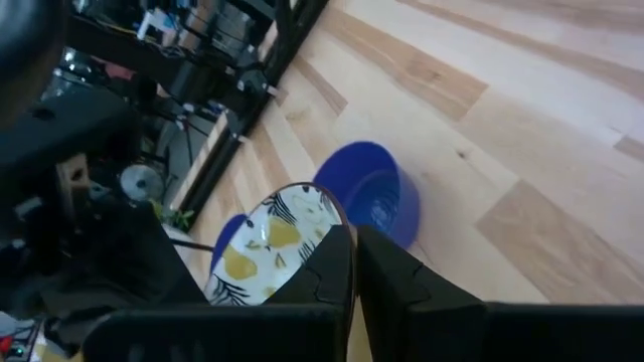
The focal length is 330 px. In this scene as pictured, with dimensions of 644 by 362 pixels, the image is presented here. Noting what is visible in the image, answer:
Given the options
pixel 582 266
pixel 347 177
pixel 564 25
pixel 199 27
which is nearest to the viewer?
pixel 582 266

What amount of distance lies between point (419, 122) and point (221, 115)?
0.562 metres

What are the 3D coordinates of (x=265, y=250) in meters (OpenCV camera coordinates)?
(-0.036, 0.040, 0.197)

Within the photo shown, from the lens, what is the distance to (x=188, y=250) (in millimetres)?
658

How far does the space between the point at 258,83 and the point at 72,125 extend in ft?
1.512

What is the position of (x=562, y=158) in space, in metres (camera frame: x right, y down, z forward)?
(0.152, -0.017, 0.205)

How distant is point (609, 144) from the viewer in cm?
18.9

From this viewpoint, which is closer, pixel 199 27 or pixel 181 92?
pixel 181 92

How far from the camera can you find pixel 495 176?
23.5 centimetres

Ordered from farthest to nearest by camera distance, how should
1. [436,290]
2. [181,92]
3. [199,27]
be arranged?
[199,27] > [181,92] > [436,290]

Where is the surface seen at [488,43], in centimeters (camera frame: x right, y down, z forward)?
(13.9, -11.9, 27.4)

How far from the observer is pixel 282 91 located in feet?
1.832

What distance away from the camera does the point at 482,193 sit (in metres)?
0.239

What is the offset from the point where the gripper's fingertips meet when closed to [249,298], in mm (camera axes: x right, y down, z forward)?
(-55, 49, 85)

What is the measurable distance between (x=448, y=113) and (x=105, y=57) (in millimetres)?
463

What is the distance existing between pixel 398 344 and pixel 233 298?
154mm

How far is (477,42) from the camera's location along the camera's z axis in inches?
11.16

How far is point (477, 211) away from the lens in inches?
9.37

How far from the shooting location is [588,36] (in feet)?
0.708

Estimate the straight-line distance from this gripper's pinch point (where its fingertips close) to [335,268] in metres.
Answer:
0.038

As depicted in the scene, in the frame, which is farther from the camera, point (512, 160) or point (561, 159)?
point (512, 160)

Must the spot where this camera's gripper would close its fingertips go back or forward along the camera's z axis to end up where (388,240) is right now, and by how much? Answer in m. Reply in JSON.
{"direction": "back", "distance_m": 0.019}

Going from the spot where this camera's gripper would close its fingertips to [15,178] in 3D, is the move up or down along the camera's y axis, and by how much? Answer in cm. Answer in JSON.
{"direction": "up", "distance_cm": 2.1}

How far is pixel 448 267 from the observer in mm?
243

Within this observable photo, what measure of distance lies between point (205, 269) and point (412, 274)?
0.562 metres

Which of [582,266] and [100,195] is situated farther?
[582,266]

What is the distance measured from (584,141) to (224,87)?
508 mm
